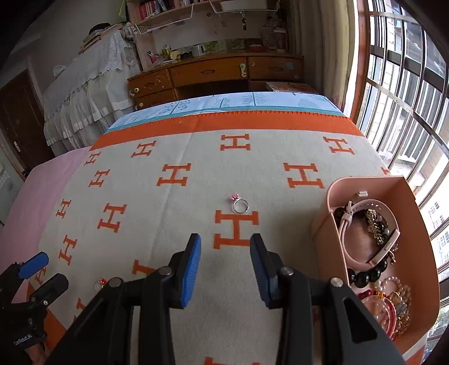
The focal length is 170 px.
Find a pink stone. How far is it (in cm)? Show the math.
Location: (240, 205)
Endpoints: (234, 194), (243, 213)
Size in pixels = sqrt((243 - 234)^2 + (213 - 194)^2) = 21 px
Actual size ≈ 2.4 cm
Depth = focal length * actual size / size in pixels = 170 * 2.4 / 21 = 19.4 cm
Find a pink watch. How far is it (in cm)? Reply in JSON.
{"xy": [362, 233], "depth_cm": 13.6}
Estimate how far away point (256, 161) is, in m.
0.23
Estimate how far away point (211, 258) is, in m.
0.15
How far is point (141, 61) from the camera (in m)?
0.98
